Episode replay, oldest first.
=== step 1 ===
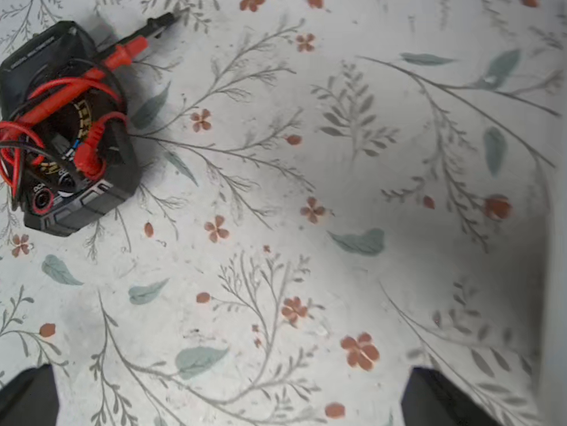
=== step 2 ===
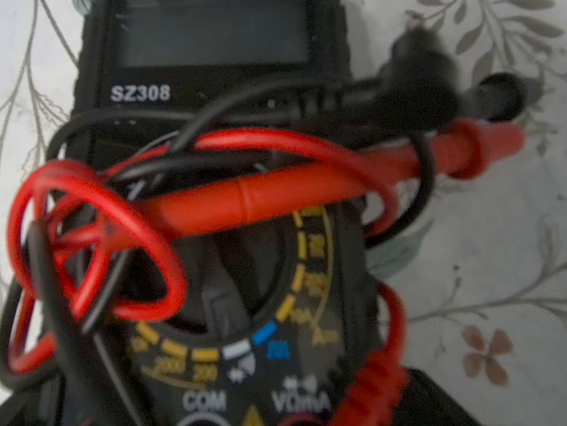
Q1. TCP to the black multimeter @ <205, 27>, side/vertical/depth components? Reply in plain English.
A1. The move is 0.3 inches left, 2.9 inches up and 1.6 inches forward.

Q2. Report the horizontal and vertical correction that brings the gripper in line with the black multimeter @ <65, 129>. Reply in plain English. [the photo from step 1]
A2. Translate 3.8 inches left and 0.4 inches up.

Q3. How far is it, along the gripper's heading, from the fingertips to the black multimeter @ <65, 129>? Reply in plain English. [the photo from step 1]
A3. About 5.5 inches.

